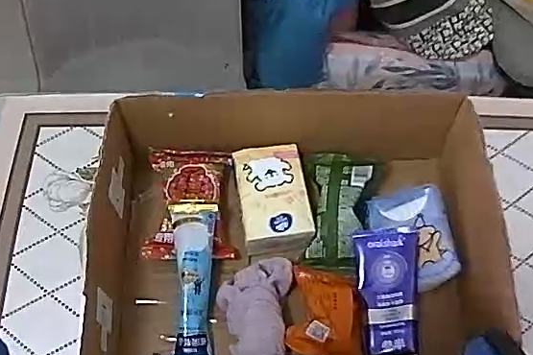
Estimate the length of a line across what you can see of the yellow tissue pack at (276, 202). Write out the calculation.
True size: about 6.7 cm
Opposite edges: (237, 207), (310, 199)
Apparent size = sqrt((310 - 237)^2 + (207 - 199)^2) = 73 px
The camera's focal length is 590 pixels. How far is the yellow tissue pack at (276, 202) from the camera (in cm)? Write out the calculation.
Distance from the camera = focal length * true size / apparent size = 590 * 6.7 / 73 = 54.2 cm
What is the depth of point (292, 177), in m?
0.55
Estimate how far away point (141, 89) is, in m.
1.04
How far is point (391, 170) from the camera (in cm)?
59.7
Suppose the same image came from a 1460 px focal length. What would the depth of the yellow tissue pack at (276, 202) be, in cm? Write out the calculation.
Distance from the camera = focal length * true size / apparent size = 1460 * 6.7 / 73 = 134.0 cm
